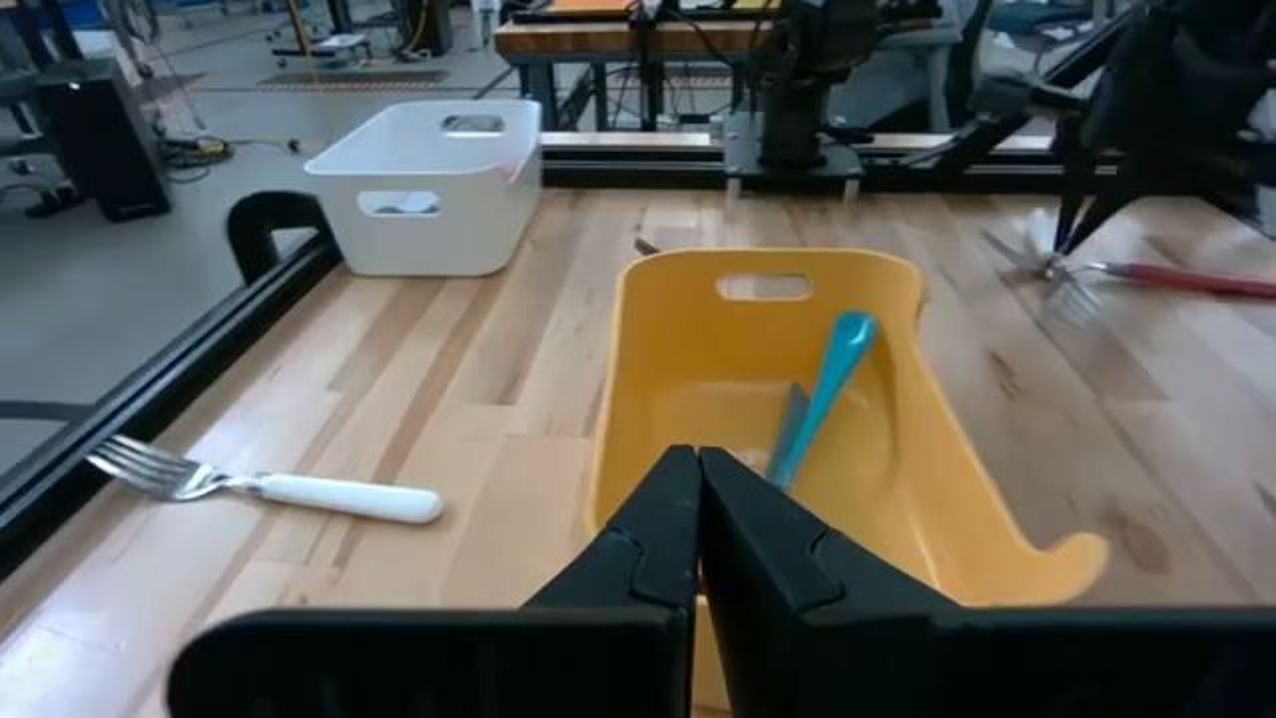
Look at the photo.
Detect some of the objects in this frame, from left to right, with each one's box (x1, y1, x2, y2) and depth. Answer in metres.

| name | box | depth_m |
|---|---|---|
| wooden workbench | [0, 191, 1276, 718] | 0.328 |
| black computer tower | [36, 58, 171, 221] | 2.733 |
| white-handled fork | [88, 435, 443, 523] | 0.308 |
| white plastic basket | [305, 100, 540, 275] | 0.434 |
| wooden workbench | [494, 0, 961, 132] | 1.515 |
| yellow plastic bin | [584, 249, 1107, 708] | 0.303 |
| teal-handled utensil | [776, 311, 877, 491] | 0.322 |
| red-handled utensil | [1081, 263, 1276, 299] | 0.447 |

